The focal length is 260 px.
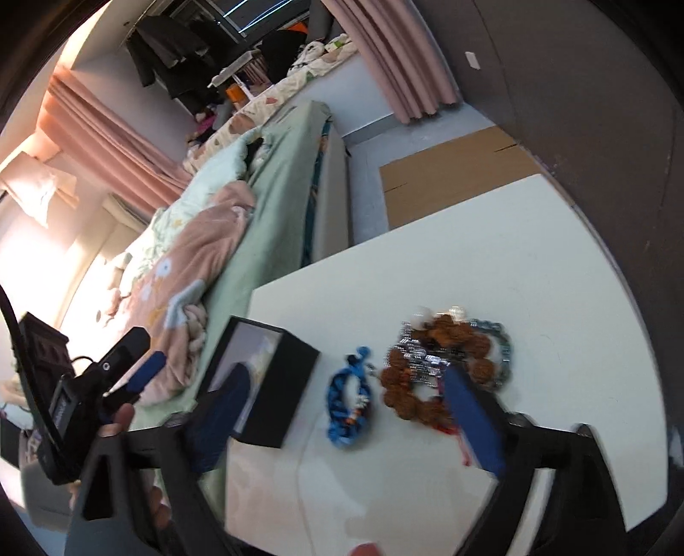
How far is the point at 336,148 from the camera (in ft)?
3.994

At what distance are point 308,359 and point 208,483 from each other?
0.242 metres

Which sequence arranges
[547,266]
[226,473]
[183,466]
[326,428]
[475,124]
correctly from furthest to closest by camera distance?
[475,124] → [226,473] → [326,428] → [547,266] → [183,466]

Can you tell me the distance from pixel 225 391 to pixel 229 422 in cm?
1.2

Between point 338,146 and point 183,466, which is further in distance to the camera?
point 338,146

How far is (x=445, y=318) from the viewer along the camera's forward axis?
19.4 centimetres

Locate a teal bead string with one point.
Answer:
(502,342)

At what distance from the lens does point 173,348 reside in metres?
0.383

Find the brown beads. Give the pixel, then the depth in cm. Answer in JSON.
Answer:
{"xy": [405, 405], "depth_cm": 17.5}

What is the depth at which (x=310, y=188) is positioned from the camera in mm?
765

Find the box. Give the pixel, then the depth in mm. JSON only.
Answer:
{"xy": [273, 380], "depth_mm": 226}

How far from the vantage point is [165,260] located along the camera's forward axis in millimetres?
540

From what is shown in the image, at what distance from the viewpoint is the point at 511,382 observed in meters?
0.162

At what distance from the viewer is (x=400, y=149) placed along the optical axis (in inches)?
49.76

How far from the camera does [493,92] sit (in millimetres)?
752

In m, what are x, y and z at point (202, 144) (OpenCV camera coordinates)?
(-1.188, -1.245, 1.689)

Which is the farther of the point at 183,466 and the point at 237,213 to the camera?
the point at 237,213

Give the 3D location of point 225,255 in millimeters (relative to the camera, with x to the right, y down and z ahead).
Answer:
(-264, -86, 533)

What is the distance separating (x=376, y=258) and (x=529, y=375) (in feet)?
0.678

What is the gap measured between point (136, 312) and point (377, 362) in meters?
0.709

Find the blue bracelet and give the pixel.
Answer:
(348, 406)
